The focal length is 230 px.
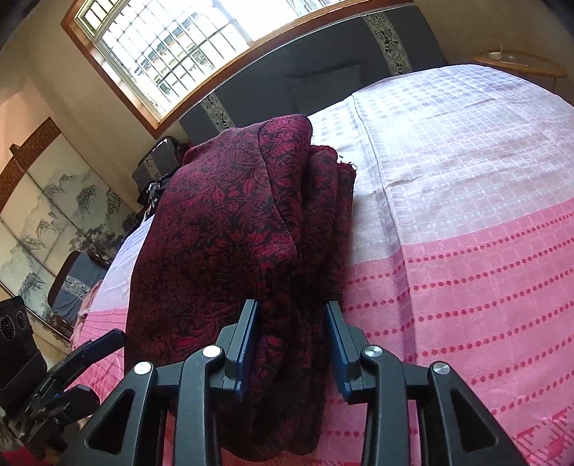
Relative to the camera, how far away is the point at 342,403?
10.0 centimetres

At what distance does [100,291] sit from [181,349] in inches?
28.84

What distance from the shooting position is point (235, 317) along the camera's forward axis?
12.7 cm

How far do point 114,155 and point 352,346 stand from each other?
86.45 inches

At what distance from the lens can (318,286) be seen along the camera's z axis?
0.437 ft

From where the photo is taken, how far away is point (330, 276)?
0.453 feet

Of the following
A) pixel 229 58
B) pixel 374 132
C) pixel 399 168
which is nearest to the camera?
pixel 399 168

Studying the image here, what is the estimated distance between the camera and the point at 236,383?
0.211 ft

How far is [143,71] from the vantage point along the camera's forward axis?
49.65 inches

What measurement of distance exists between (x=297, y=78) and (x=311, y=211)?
3.525 feet

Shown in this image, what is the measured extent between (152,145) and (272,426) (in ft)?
6.396

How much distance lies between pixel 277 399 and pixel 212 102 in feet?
4.702

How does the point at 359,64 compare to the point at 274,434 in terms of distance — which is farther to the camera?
the point at 359,64

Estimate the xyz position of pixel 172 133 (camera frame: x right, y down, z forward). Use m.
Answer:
(-0.839, -0.736, 1.454)

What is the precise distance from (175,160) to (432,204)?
1.628 m

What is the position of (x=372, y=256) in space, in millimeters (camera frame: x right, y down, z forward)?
(61, 16, 156)

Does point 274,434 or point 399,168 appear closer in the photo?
point 274,434

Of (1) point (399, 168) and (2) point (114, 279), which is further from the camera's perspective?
(2) point (114, 279)

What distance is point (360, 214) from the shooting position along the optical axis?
192 mm

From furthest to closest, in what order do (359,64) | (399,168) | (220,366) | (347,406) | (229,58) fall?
(229,58) → (359,64) → (399,168) → (347,406) → (220,366)

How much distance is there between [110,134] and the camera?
1386 mm

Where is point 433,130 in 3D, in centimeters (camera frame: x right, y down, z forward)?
(17.0, -12.3, 21.6)

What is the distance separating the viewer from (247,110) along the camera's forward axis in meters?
1.153
